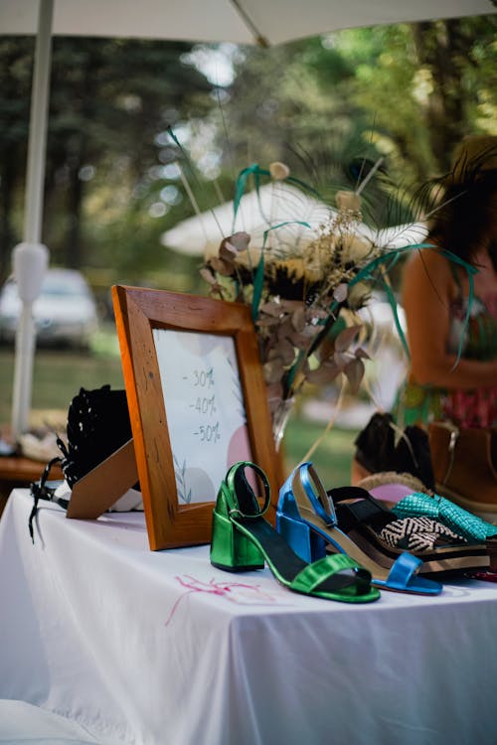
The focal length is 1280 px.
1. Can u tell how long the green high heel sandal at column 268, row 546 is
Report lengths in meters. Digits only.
0.21
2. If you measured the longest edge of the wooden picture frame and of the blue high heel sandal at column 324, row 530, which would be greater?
wooden picture frame
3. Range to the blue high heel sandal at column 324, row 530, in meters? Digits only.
1.54
